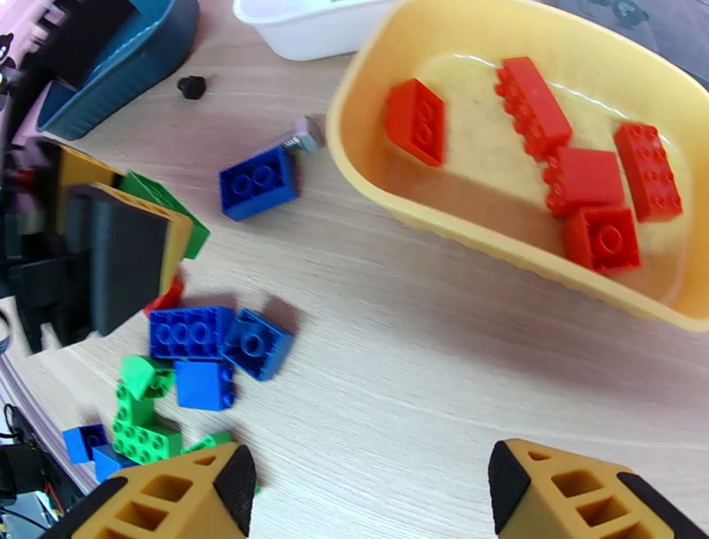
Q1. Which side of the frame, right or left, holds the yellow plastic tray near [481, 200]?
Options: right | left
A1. right

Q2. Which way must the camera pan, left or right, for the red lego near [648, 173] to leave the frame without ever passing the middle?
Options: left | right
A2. left

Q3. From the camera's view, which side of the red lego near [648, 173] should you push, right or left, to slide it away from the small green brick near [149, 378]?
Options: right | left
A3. left

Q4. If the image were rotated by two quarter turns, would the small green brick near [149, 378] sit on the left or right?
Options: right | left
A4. right

